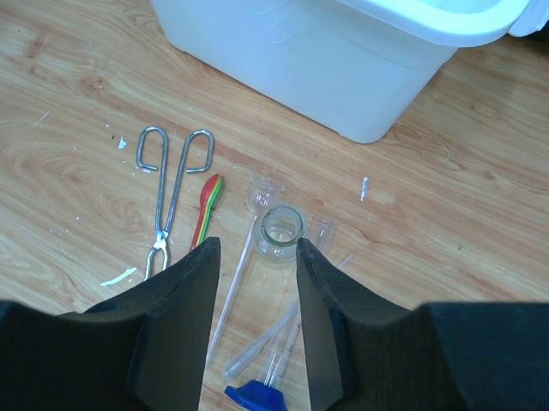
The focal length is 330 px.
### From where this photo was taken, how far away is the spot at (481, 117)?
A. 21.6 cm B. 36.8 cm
B

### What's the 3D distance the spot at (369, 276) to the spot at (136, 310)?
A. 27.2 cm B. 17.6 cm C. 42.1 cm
A

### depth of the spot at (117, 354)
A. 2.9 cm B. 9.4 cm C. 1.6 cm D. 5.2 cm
D

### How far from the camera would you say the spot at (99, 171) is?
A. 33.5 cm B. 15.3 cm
A

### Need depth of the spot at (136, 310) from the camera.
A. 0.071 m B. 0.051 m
A

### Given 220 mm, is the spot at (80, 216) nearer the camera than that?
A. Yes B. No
B

